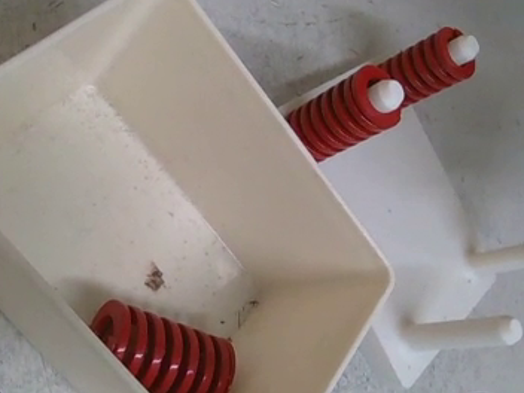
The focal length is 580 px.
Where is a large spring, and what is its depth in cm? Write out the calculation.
Location: (355, 109)
Edge pixels: (333, 87), (365, 137)
Size in pixels = sqrt((365 - 333)^2 + (137 - 87)^2) = 59 px
True size ≈ 2.7 cm
Distance from the camera = focal length * true size / size in pixels = 580 * 2.7 / 59 = 26.5 cm
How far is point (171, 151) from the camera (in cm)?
25.1
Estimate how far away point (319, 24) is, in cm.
34.7
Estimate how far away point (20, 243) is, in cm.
21.6
